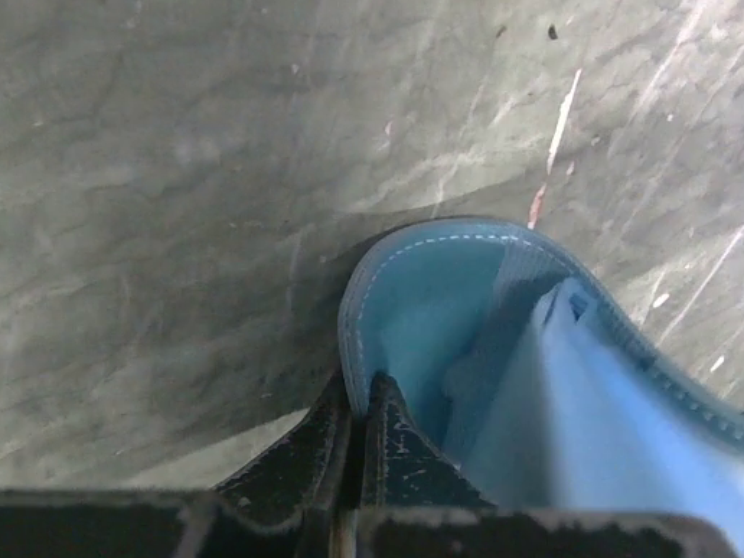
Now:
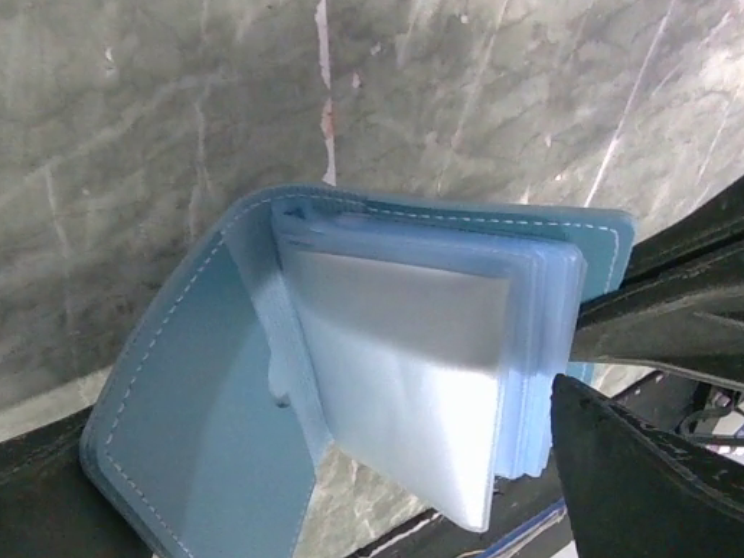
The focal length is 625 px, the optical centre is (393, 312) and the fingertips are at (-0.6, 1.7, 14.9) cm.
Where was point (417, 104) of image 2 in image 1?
[608, 193]
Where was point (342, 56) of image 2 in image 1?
[568, 145]
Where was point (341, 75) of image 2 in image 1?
[561, 162]
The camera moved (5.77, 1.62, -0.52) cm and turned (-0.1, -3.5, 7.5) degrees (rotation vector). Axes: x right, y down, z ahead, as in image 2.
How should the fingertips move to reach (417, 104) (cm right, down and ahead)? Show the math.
Same point in image 1: (608, 193)
Lens distortion: small
Corrected for the turn = (608, 193) rotated by (0.1, 3.5, -7.5) degrees = (634, 159)
Shift in x = 634 - 417 = 217 px
Pixels from centre = 634 - 393 = 241 px
Depth = (focal length · move right - pixels from centre · move ahead) / shift = (625 · 5.77 - 241 · (-0.52)) / 217 = (3606.25 - (-125.32)) / 217 = 3731.57 / 217 = 17.2 cm
Right of the camera = (x - centre x) · depth / focal length = (417 - 393) · 17.2 / 625 = 0.7 cm
Down from the camera = (y - centre y) · depth / focal length = (104 - 312) · 17.2 / 625 = -5.7 cm
From the fingertips = (right, down, depth) - fingertips = (0.7, -5.7, 17.2) - (-0.6, 1.7, 14.9) = (1.3, -7.4, 2.3) cm
If I closed now, would that point be between the fingertips? no
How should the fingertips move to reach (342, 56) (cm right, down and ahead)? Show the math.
Same point in image 1: (568, 145)
Lens distortion: small
Corrected for the turn = (568, 145) rotated by (0.1, 3.5, -7.5) degrees = (586, 116)
Shift in x = 586 - 342 = 244 px
Pixels from centre = 586 - 393 = 193 px
Depth = (focal length · move right - pixels from centre · move ahead) / shift = (625 · 5.77 - 193 · (-0.52)) / 244 = (3606.25 - (-100.36)) / 244 = 3706.61 / 244 = 15.2 cm
Right of the camera = (x - centre x) · depth / focal length = (342 - 393) · 15.2 / 625 = -1.2 cm
Down from the camera = (y - centre y) · depth / focal length = (56 - 312) · 15.2 / 625 = -6.2 cm
From the fingertips = (right, down, depth) - fingertips = (-1.2, -6.2, 15.2) - (-0.6, 1.7, 14.9) = (-0.6, -7.9, 0.3) cm
If I closed now, would that point be between the fingertips? no
